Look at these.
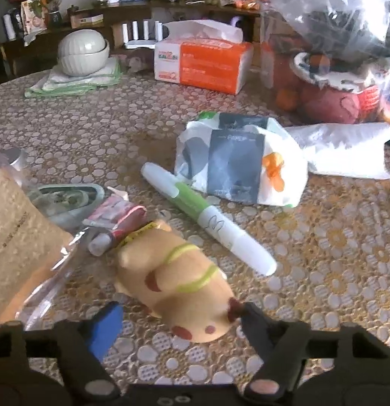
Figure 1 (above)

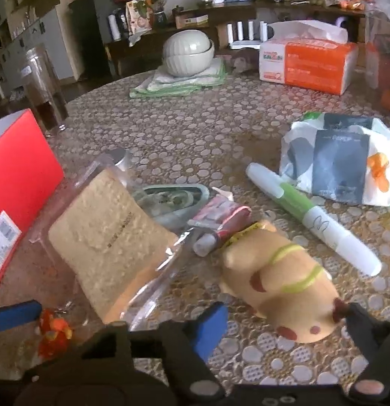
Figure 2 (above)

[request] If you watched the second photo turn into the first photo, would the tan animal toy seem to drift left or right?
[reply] Left.
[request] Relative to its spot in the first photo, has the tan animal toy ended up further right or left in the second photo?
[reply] Right.
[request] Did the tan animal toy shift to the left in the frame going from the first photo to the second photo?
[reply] No.
